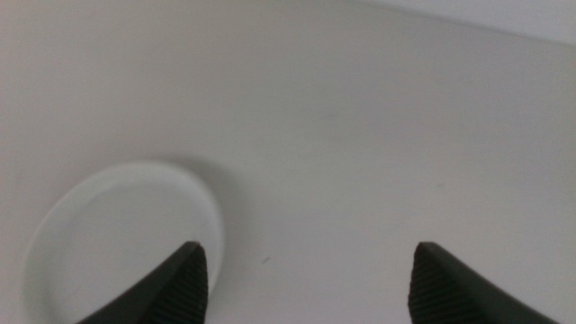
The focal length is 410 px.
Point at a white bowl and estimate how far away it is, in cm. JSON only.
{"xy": [126, 238], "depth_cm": 40.7}
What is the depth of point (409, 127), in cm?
43.9
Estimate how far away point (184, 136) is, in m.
0.463
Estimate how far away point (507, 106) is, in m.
0.438
